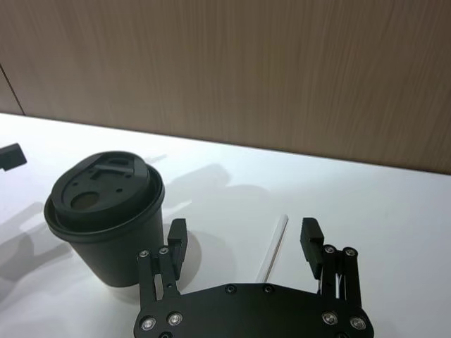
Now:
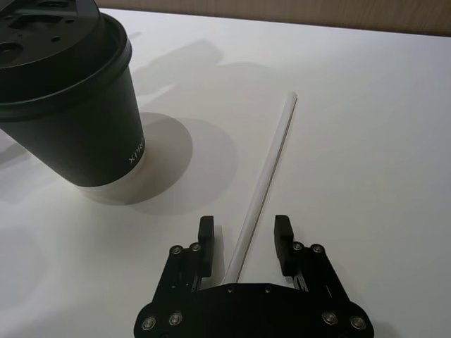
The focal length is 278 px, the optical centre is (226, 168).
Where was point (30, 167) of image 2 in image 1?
[70, 265]
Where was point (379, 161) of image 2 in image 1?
hidden
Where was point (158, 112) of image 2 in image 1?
hidden
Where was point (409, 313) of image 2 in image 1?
out of view
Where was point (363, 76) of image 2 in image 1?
[343, 202]
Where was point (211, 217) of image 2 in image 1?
hidden
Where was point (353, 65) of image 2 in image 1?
[335, 191]
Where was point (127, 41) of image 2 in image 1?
[163, 187]
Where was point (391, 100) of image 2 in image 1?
[365, 224]
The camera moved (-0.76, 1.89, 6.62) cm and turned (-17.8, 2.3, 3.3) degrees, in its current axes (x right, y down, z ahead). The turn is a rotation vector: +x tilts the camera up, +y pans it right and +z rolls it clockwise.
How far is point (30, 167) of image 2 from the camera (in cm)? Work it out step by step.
In image 1: (70, 265)
Lens distortion: small
With the camera's turn undone = (70, 265) rotated by (17.8, -2.3, -3.3) degrees = (68, 185)
Shift in x = 68 - 30 = 38 px
Pixels from centre = 68 - 226 = -158 px
Depth = (focal length * move right - pixels from centre * move ahead) / shift = (278 * (-0.76) - (-158) * 6.62) / 38 = (-211.28 - (-1045.96)) / 38 = 834.68 / 38 = 22.0 cm
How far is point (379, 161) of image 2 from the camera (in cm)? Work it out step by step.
In image 1: hidden, so can't triangulate
Estimated depth ≈ 21.2 cm
